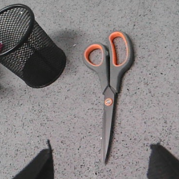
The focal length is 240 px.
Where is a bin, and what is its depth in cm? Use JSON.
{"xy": [24, 44], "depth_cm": 31.2}
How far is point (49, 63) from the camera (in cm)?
36.0
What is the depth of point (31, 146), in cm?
34.9
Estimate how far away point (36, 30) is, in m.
0.33
